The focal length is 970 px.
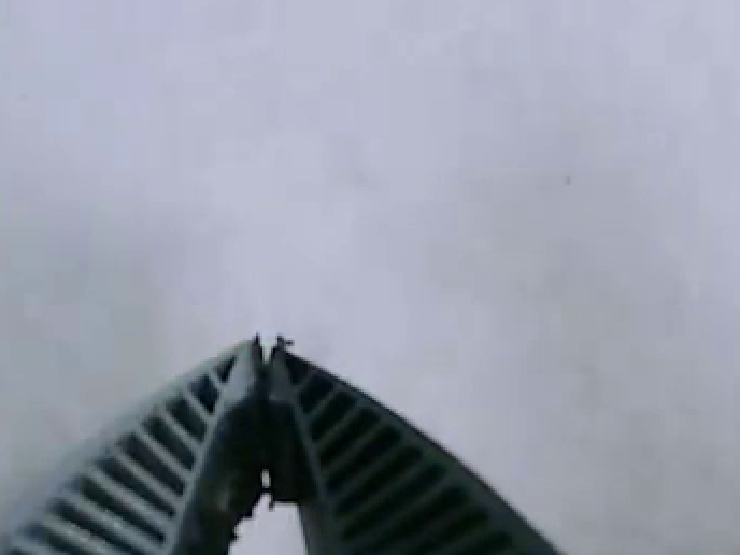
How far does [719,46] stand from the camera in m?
0.171

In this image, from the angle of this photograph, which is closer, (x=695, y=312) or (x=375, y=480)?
(x=375, y=480)

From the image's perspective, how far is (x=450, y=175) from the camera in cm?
16.4

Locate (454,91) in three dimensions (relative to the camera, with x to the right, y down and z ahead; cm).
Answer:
(1.5, -3.2, 16.6)

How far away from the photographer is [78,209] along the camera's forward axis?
6.20 inches

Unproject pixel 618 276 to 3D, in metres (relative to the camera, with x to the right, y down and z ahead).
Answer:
(0.041, 0.000, 0.164)

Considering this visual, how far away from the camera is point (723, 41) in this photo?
0.563ft

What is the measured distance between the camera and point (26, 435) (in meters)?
0.152

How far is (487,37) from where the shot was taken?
0.168 metres

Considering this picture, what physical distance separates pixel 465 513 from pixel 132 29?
0.104m

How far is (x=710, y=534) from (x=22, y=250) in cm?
11.8

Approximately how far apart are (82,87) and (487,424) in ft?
0.286

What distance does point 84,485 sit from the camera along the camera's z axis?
0.102 m

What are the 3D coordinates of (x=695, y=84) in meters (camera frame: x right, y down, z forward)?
(0.056, -0.033, 0.170)

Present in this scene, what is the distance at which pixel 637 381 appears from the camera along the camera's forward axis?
0.530ft

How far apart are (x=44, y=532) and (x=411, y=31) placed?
10.6cm

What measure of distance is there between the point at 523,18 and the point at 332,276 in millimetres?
57

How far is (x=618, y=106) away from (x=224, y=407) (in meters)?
0.092

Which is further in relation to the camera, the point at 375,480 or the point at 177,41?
the point at 177,41

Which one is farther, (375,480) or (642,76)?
(642,76)

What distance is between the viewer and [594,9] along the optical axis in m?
0.170
